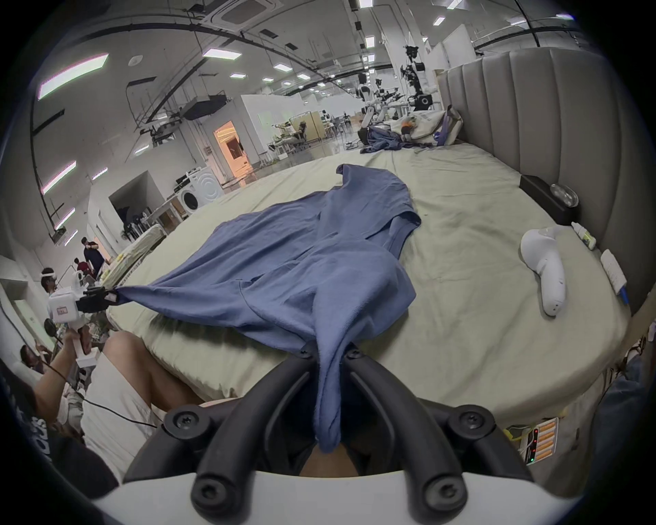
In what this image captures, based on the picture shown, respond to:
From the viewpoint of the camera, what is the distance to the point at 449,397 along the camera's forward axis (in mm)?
118

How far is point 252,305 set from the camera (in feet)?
0.674

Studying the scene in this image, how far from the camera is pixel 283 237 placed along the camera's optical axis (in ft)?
1.150

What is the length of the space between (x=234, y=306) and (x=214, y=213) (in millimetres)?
918

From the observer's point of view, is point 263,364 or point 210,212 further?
point 210,212

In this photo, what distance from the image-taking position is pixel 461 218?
0.889 ft

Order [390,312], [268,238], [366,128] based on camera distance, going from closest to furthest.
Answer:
[390,312] → [268,238] → [366,128]

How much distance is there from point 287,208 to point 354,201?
0.188 metres

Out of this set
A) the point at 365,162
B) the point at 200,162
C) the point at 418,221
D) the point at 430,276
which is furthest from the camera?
the point at 200,162

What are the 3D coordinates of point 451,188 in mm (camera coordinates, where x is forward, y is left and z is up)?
(346, -268, 160)

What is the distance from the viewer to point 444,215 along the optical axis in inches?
11.40

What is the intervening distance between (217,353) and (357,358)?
0.775ft

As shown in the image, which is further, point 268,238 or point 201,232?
point 201,232

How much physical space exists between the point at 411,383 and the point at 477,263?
171mm

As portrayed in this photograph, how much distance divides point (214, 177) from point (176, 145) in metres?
5.441

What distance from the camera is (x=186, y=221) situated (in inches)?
47.15

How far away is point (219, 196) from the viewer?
301.1 centimetres

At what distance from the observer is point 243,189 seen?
1130mm

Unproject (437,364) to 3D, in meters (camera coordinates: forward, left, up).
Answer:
(0.144, -0.100, -0.093)

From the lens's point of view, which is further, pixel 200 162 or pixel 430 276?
pixel 200 162

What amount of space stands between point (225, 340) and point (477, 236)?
15.57 inches

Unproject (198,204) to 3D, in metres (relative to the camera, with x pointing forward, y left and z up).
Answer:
(2.721, 2.179, 0.991)

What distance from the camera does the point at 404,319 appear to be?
7.52 inches
